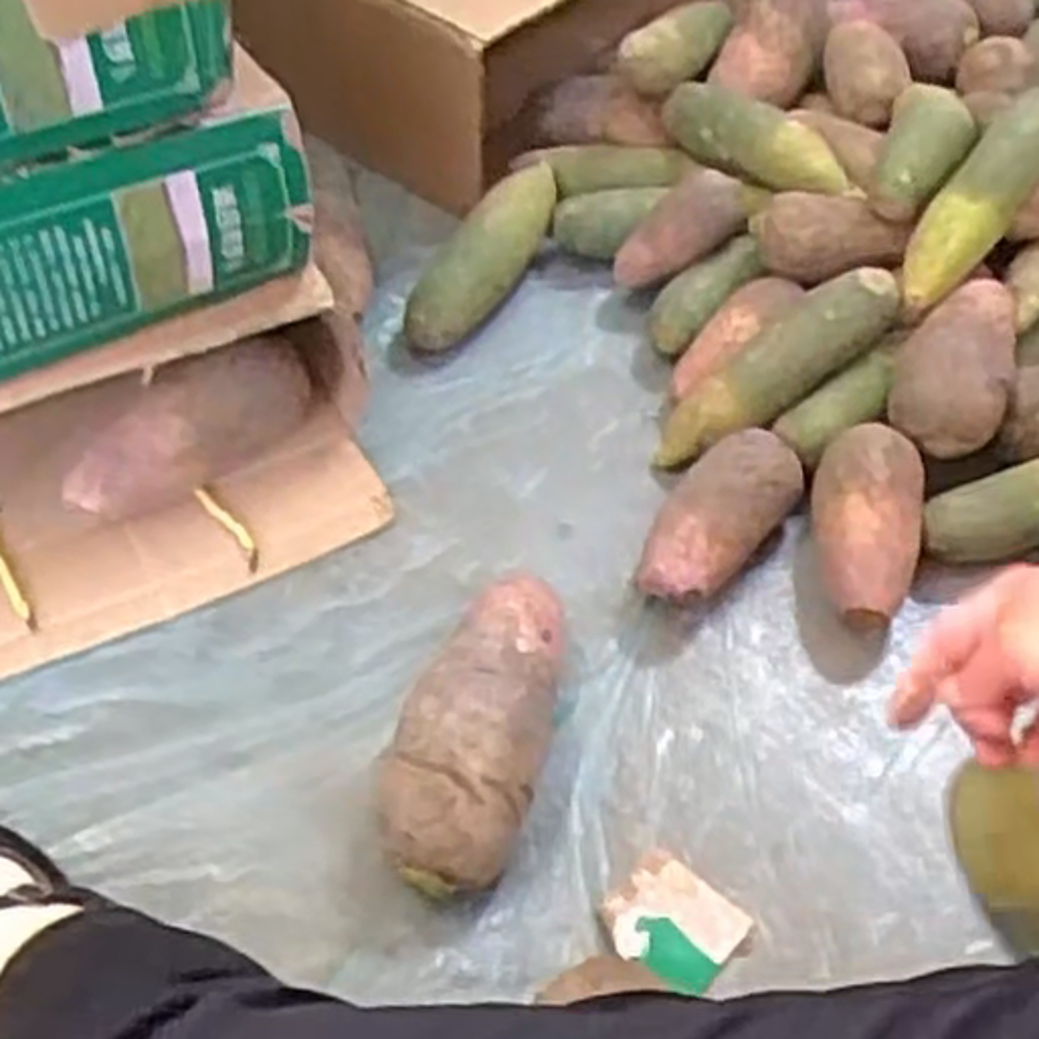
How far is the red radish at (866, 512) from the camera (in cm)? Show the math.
Edge pixels: (866, 423), (866, 629)
Real size: about 13.4 cm
Apparent size = 629 - 423 = 206 px
Focal length: about 1350 px
Depth = focal length * real size / apparent size = 1350 * 13.4 / 206 = 87.8 cm
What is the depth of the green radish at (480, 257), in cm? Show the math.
Edge pixels: (552, 170), (411, 351)
Real size: about 18.0 cm
Apparent size = sqrt((552 - 411)^2 + (351 - 170)^2) = 229 px
Depth = focal length * real size / apparent size = 1350 * 18.0 / 229 = 106.1 cm
